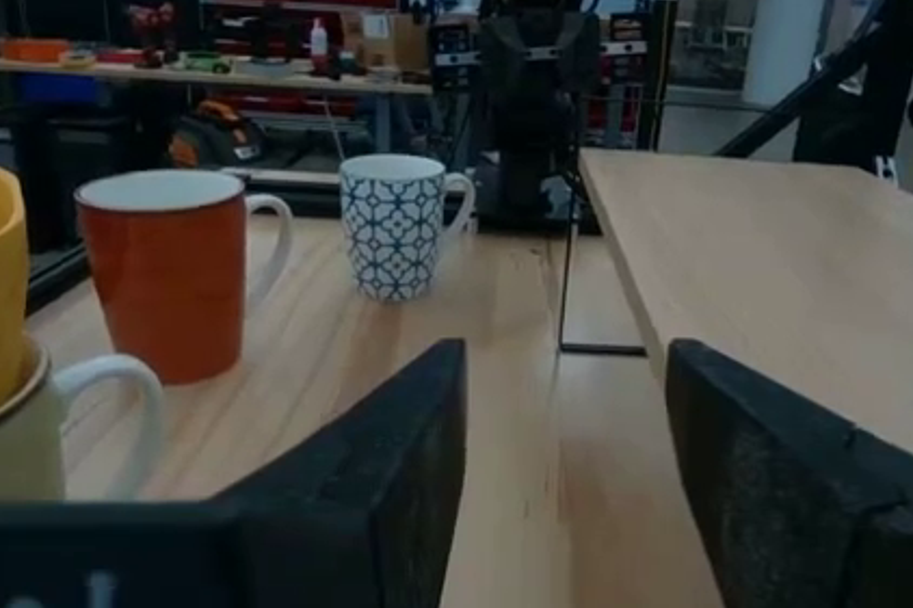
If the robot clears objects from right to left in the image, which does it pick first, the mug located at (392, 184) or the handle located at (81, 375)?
the mug
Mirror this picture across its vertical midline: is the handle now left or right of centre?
right
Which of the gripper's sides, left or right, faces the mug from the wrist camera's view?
left
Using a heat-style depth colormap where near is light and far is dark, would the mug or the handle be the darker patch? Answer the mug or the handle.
the mug
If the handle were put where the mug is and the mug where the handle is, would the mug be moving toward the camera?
yes
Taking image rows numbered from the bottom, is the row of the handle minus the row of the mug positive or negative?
negative
